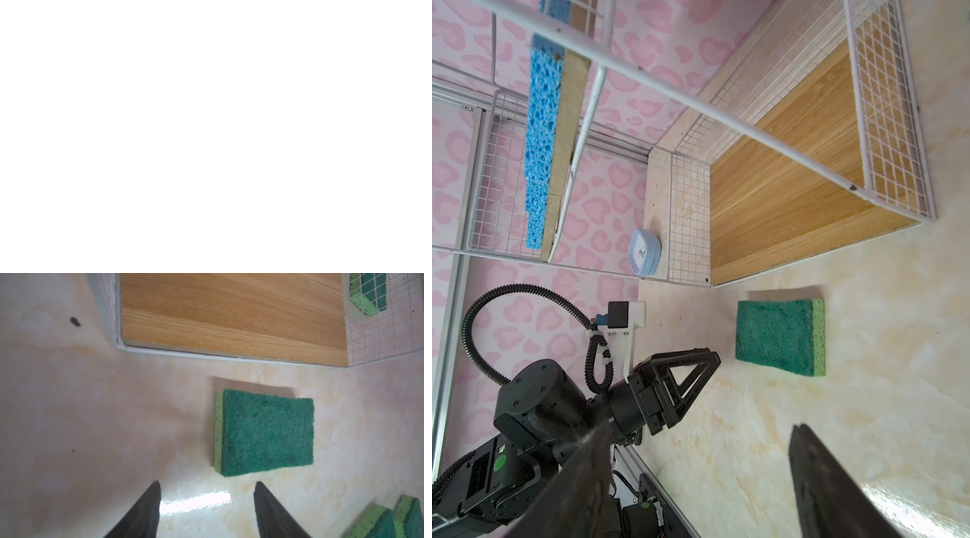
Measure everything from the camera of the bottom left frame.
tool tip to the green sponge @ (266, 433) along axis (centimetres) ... 5
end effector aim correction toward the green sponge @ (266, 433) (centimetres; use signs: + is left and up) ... (-6, +0)
